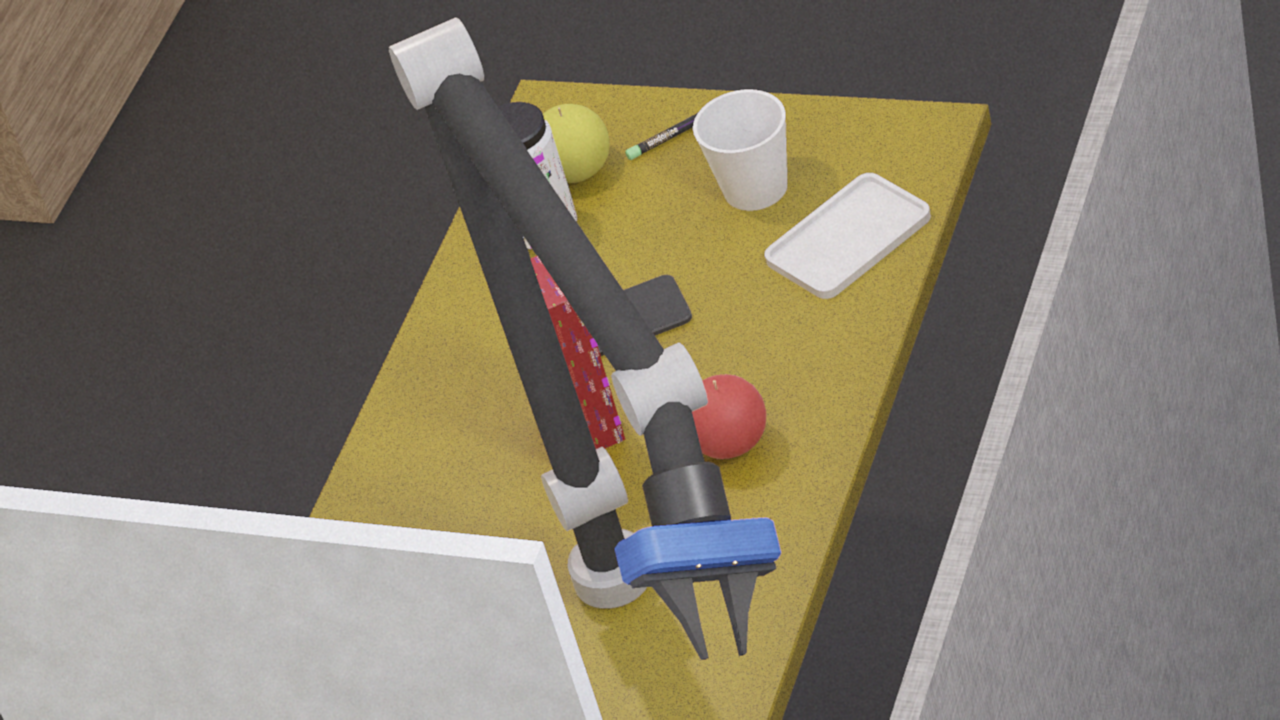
[request] Tell me if the tray at 847,235 is beyond 2 m from the camera.
[reply] Yes
[request] What's the depth to the pen at 661,137?
[reply] Around 3.5 m
[request] How far into the scene is the cup at 745,147, counting from the camera?
[reply] Around 3.5 m
[request] Estimate the camera's range to pixel 734,243.
[reply] Around 3.4 m
[request] For this photo, is pixel 661,280 or pixel 944,339 closer to the camera?
[reply] Pixel 661,280
